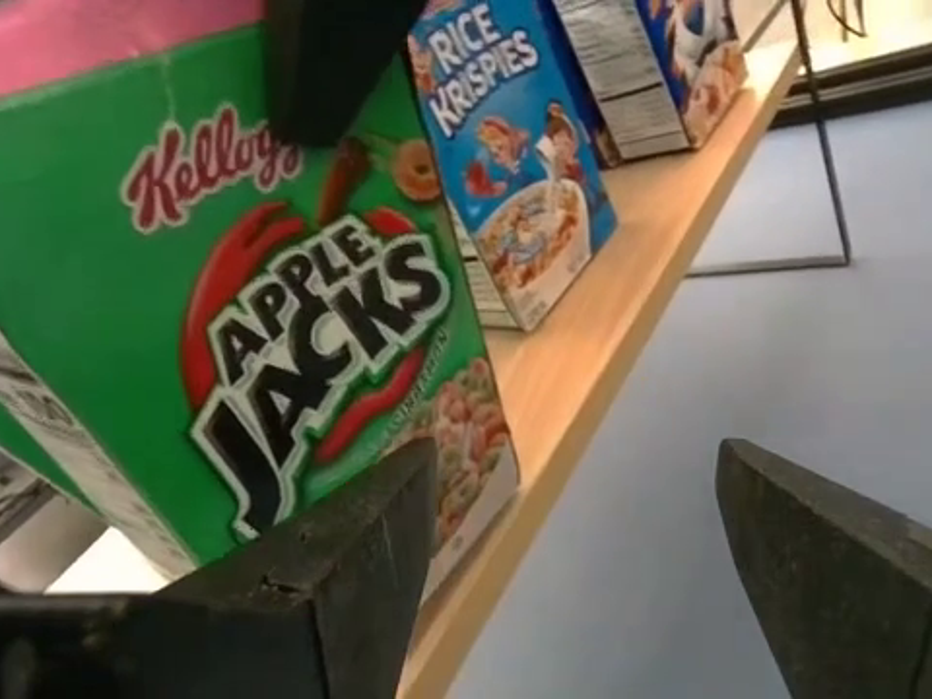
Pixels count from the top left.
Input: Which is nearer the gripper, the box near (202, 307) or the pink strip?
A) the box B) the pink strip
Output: A)
